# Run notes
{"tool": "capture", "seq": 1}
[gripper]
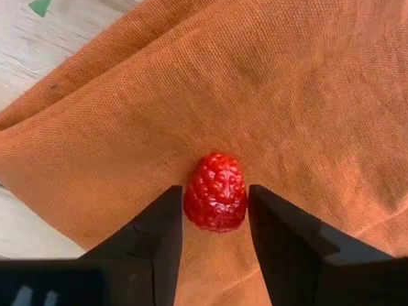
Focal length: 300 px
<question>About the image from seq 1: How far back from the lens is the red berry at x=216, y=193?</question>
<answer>That's 0.099 m.</answer>
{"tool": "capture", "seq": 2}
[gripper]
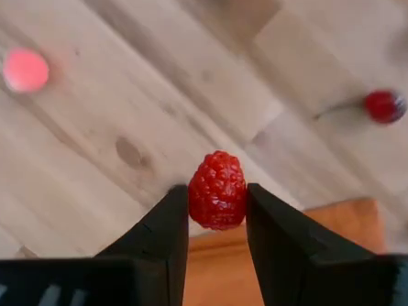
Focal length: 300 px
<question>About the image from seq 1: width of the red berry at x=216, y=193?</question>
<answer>About 0.020 m, judging by the image.</answer>
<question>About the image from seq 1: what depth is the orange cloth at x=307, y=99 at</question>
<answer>Looks like 0.095 m.</answer>
